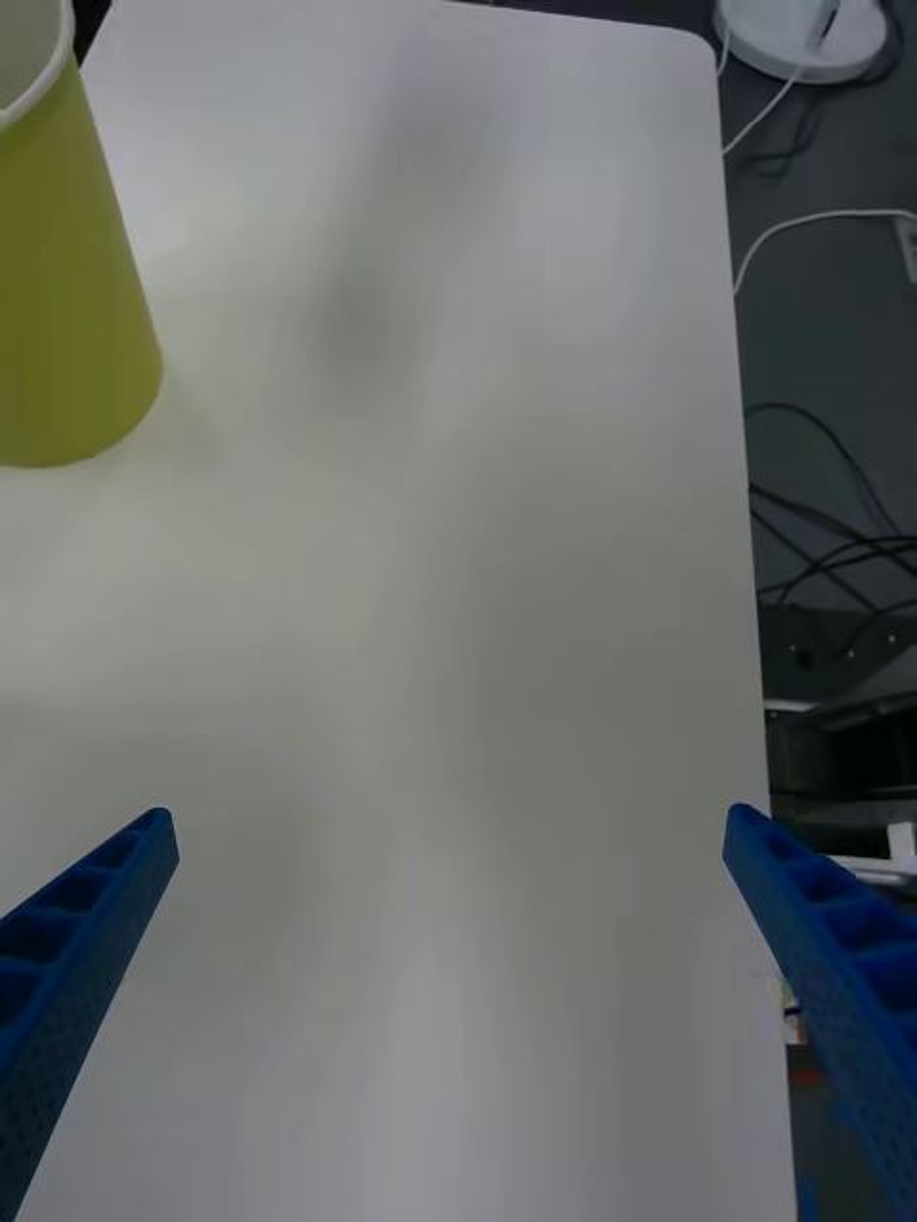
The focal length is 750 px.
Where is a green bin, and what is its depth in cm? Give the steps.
Location: (65, 289)
Edge pixels: (81, 79), (81, 459)
Apparent size = 459 - 79 = 380 px
True size ≈ 22.6 cm
Distance = focal length · true size / apparent size = 750 · 22.6 / 380 = 44.6 cm
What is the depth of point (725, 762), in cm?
45.6
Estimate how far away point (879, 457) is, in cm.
147.9
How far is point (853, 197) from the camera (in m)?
1.795
